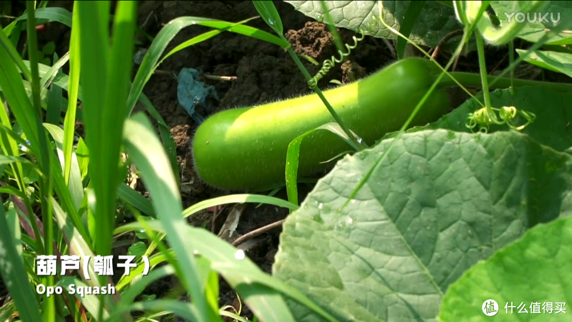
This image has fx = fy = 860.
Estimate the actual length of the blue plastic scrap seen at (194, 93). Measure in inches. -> 2.4 in
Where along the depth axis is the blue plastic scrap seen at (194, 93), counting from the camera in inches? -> 36.7 in
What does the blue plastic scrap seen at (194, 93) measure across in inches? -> 1.6 in
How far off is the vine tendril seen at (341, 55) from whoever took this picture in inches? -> 30.2 in
